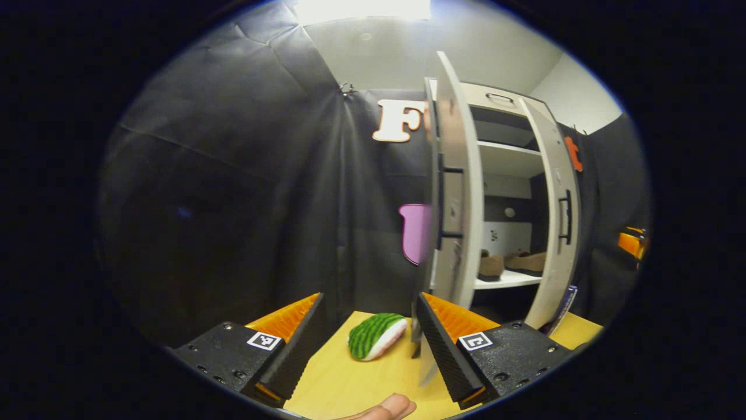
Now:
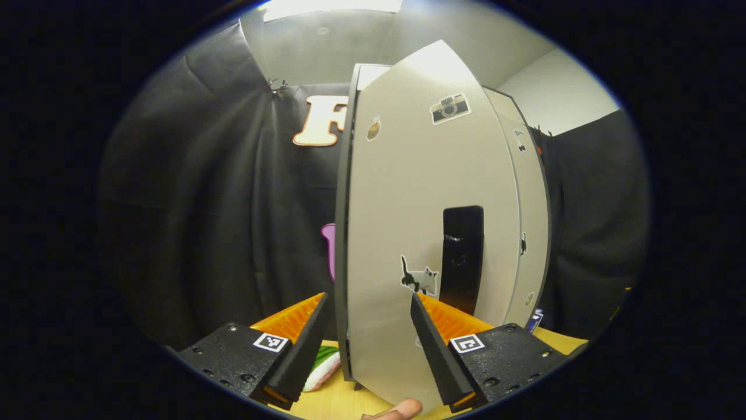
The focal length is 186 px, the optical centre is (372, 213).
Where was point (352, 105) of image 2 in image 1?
[433, 112]
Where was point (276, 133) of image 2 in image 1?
[354, 130]
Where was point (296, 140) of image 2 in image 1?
[375, 136]
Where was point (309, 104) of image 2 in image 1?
[380, 106]
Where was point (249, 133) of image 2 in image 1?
[332, 129]
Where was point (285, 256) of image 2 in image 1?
[365, 233]
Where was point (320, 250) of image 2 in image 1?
[396, 228]
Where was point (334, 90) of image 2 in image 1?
[399, 94]
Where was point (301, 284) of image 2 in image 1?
[375, 257]
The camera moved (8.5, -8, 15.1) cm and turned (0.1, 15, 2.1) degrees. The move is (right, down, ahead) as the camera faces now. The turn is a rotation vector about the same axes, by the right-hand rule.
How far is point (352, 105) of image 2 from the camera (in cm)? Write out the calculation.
In image 1: (433, 112)
Lens distortion: too large to triangulate
Estimated depth ≈ 33.1 cm
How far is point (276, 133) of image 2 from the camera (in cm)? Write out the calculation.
In image 1: (354, 130)
Lens distortion: too large to triangulate
Estimated depth ≈ 64.9 cm
